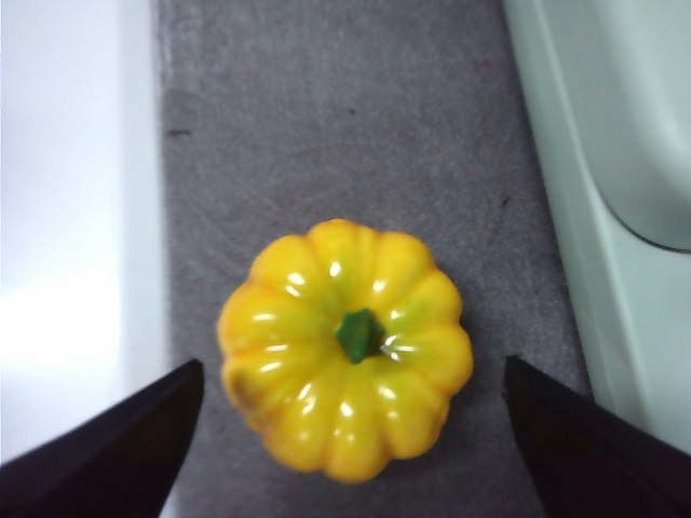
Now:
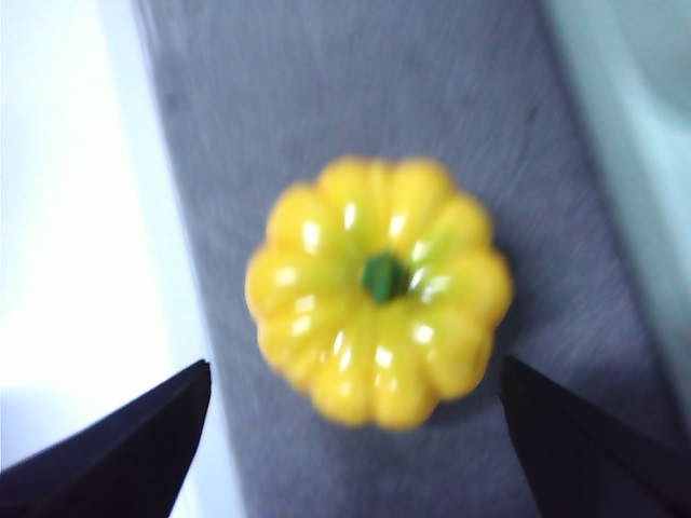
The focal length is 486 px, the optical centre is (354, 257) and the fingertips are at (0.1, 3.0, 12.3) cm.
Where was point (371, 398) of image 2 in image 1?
[327, 449]
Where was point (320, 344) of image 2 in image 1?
[285, 388]
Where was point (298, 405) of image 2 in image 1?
[250, 440]
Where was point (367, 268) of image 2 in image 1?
[344, 324]
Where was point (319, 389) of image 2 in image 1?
[276, 431]
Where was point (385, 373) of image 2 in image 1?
[345, 427]
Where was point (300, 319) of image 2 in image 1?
[270, 361]
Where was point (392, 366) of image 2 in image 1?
[352, 420]
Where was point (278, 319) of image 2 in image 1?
[247, 357]
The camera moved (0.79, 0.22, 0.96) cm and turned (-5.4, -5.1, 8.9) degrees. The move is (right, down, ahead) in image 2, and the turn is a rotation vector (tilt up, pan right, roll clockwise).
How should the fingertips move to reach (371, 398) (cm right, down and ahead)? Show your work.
In image 1: (327, 449)
Lens distortion: small
Corrected for the turn = (327, 449) rotated by (5.4, 5.1, -8.9) degrees = (396, 397)
Parallax in x = 396 − 371 = 25 px
Pixels from centre = 396 − 354 = 42 px
Depth = (focal length × move right − pixels from centre × move ahead) ÷ parallax = (486 × 0.79 − 42 × 0.96) ÷ 25 = (383.94 − 40.32) ÷ 25 = 343.62 ÷ 25 = 13.7 cm
Right of the camera = (x − centre x) × depth ÷ focal length = (371 − 354) × 13.7 ÷ 486 = 0.5 cm
Down from the camera = (y − centre y) × depth ÷ focal length = (398 − 257) × 13.7 ÷ 486 = 4.0 cm
Offset = (right, down, depth) − fingertips = (0.5, 4.0, 13.7) − (0.1, 3.0, 12.3) = (0.4, 1.0, 1.4) cm
Between the fingers? maybe
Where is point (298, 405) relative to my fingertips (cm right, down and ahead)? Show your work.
In image 1: (250, 440)
Lens distortion: small
Corrected for the turn = (250, 440) rotated by (5.4, 5.1, -8.9) degrees = (322, 397)
Parallax in x = 322 − 298 = 24 px
Pixels from centre = 322 − 354 = -32 px
Depth = (focal length × move right − pixels from centre × move ahead) ÷ parallax = (486 × 0.79 − (-32) × 0.96) ÷ 24 = (383.94 − (-30.72)) ÷ 24 = 414.66 ÷ 24 = 17.3 cm
Right of the camera = (x − centre x) × depth ÷ focal length = (298 − 354) × 17.3 ÷ 486 = -2.0 cm
Down from the camera = (y − centre y) × depth ÷ focal length = (405 − 257) × 17.3 ÷ 486 = 5.3 cm
Offset = (right, down, depth) − fingertips = (-2.0, 5.3, 17.3) − (0.1, 3.0, 12.3) = (-2.1, 2.3, 5.0) cm
Between the fingers? no
